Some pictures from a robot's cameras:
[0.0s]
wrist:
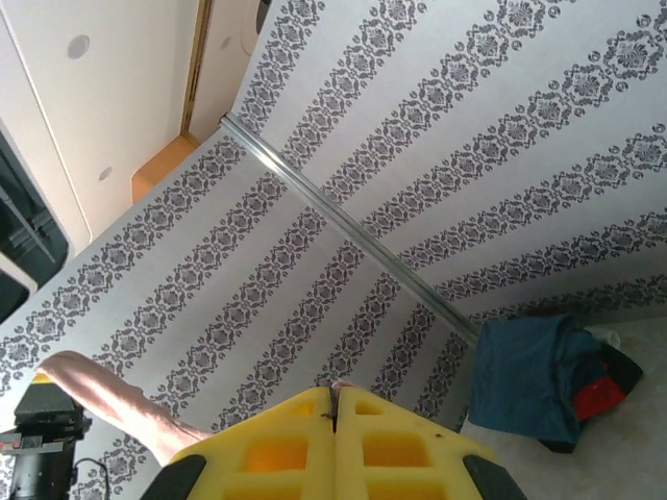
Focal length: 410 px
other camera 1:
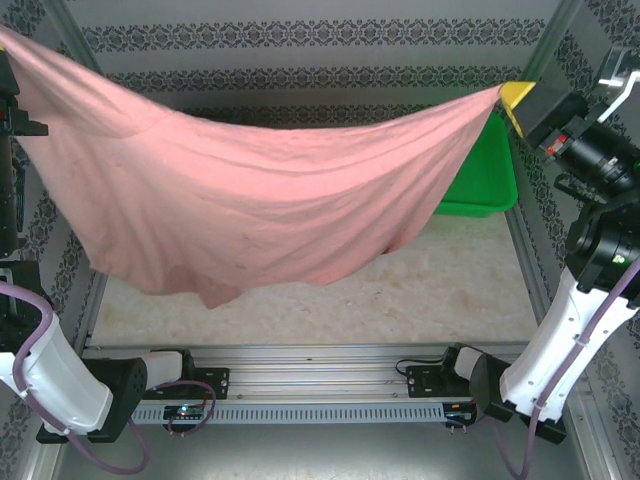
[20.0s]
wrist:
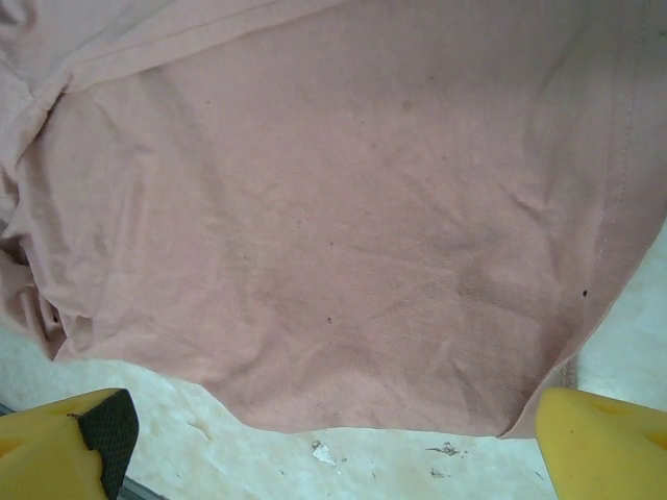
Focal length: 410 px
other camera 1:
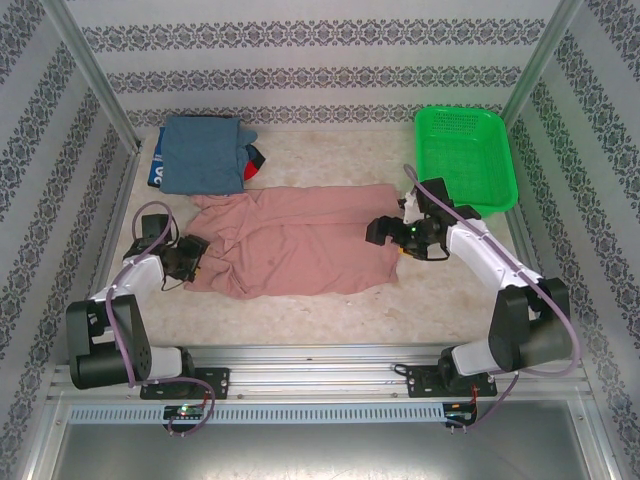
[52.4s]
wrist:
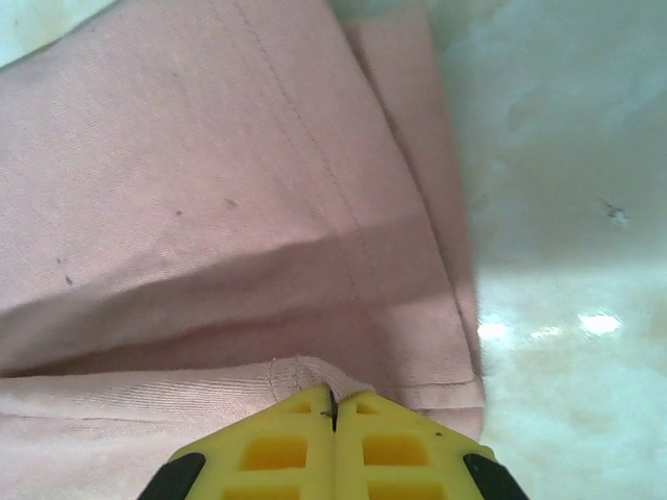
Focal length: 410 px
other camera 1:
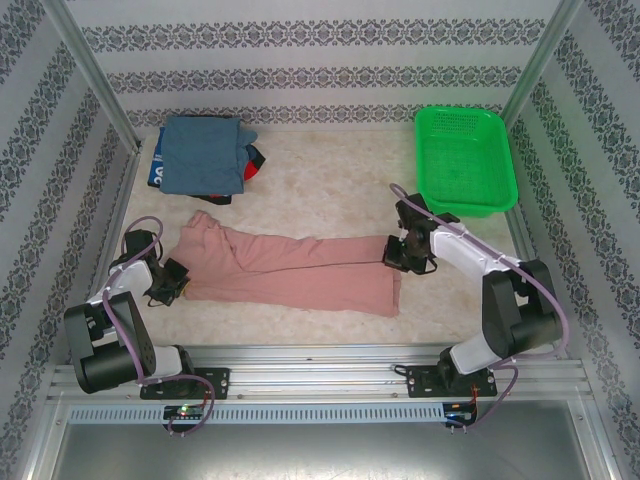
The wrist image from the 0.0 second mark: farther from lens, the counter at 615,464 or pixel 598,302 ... pixel 598,302
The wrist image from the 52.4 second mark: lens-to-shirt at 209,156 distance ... 12.5 cm
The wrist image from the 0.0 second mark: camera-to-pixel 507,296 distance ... 98.3 cm
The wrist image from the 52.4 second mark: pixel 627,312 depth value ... 10.9 cm
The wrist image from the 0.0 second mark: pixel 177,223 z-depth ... 91.2 cm
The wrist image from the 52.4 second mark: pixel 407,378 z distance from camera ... 12.9 cm
